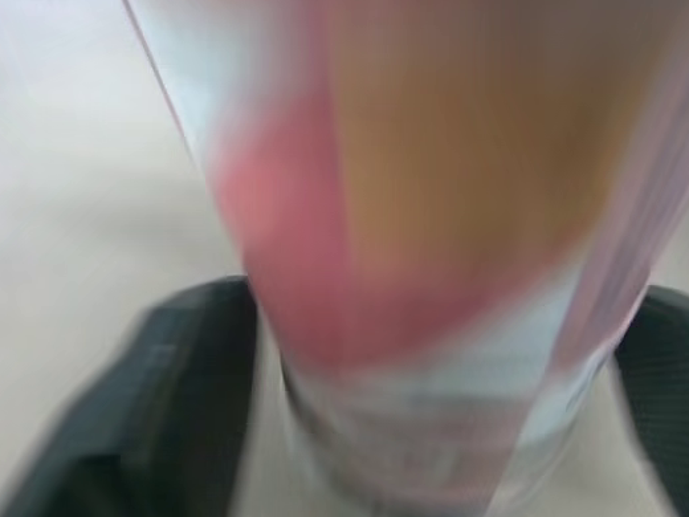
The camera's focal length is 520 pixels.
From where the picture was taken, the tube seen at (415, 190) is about 7 centimetres away.
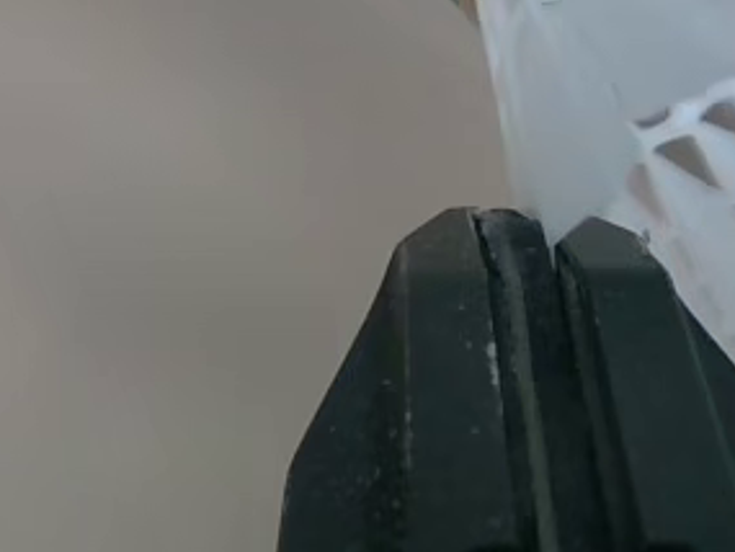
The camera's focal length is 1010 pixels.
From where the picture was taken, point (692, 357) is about 7 centimetres away.
